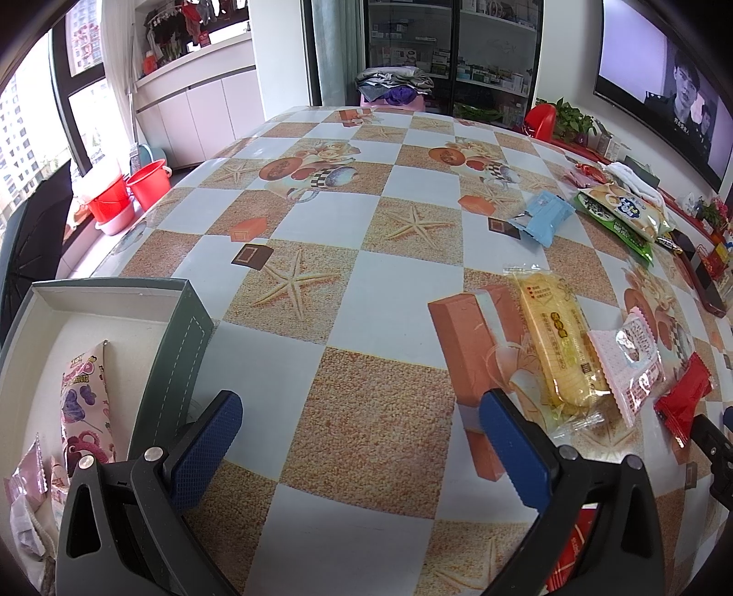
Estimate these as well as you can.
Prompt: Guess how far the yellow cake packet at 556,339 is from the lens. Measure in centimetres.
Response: ~11.0 cm

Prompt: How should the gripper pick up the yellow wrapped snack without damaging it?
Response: Grip it gently across its narrow sides.

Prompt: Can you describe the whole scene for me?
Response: A robot gripper with blue pads reaches over a table covered in a checkered cloth with starfish pictures. Wrapped snacks lie on the right side of the table, and an open box holding more packets sits on the left. Behind the table are red buckets, a glass-fronted cabinet and a large screen on the wall.

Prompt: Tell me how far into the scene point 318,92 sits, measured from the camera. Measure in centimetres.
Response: ~96.5 cm

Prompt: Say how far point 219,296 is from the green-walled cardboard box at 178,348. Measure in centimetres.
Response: ~5.3 cm

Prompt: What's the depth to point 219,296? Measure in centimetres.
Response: ~14.8 cm

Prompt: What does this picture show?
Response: It shows a two-fingered gripper over a checkered table with wrapped snacks and an open box in a bright room.

